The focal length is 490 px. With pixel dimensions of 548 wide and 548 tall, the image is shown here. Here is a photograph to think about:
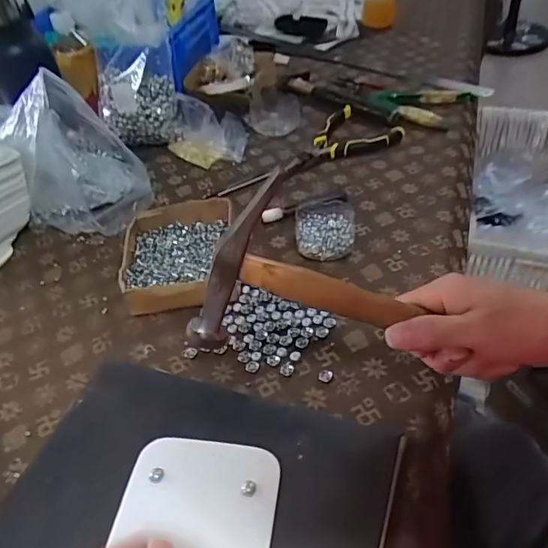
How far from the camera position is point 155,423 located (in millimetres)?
429

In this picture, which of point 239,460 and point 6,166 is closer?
point 239,460

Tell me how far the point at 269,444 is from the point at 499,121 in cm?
141.8

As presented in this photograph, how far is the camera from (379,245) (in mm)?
567

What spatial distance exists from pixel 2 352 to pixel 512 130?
1.496 m

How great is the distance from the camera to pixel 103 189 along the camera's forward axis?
2.094ft

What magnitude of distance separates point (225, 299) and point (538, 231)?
1213 millimetres

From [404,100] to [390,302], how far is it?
52.5cm

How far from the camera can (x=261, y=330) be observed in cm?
49.5

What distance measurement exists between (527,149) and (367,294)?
1.414 metres

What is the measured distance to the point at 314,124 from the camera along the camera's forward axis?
77.5 centimetres

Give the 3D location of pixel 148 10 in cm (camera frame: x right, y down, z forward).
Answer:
(-21.0, -44.1, 81.2)

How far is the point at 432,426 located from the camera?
41.7 cm

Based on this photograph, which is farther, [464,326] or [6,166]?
[6,166]

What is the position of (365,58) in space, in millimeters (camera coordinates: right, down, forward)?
(169, -399, 902)

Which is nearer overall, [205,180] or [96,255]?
[96,255]

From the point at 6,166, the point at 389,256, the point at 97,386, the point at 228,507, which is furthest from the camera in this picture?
the point at 6,166

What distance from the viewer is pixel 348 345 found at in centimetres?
47.1

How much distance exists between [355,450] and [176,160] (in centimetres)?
49.5

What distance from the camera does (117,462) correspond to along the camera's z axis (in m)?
0.408

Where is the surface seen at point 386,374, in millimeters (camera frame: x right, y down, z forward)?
(104, 92, 448)

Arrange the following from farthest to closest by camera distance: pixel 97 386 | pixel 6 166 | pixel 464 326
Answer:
1. pixel 6 166
2. pixel 97 386
3. pixel 464 326

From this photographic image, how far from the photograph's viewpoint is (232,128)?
0.752 m
